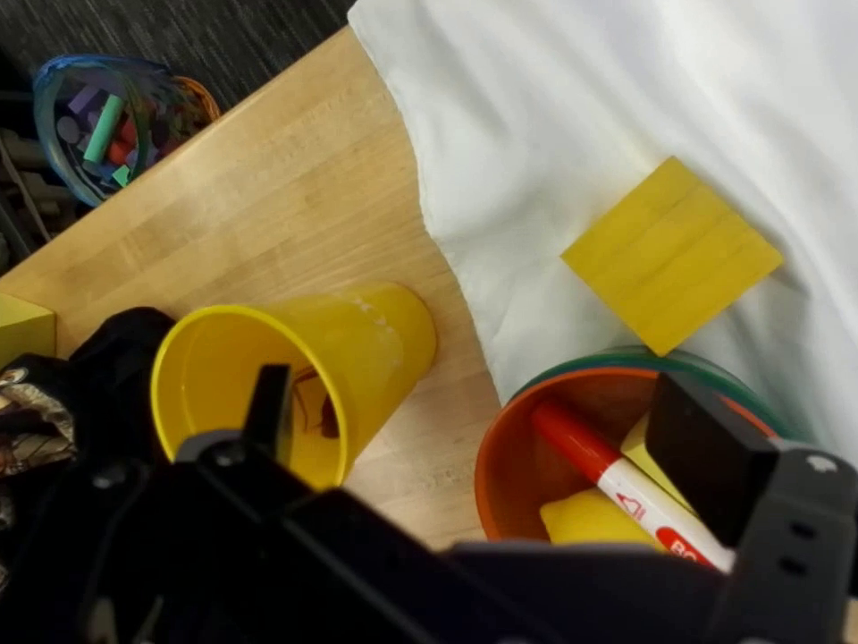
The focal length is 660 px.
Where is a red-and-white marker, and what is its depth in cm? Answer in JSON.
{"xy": [645, 493], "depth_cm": 24.3}
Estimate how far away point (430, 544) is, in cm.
36.3
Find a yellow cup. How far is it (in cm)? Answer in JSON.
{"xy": [368, 358], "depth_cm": 25.0}
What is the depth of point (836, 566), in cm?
8.4
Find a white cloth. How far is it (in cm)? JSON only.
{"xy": [542, 117], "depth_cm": 27.8}
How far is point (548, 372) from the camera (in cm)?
25.0
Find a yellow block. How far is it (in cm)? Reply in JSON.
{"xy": [672, 255], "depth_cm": 22.5}
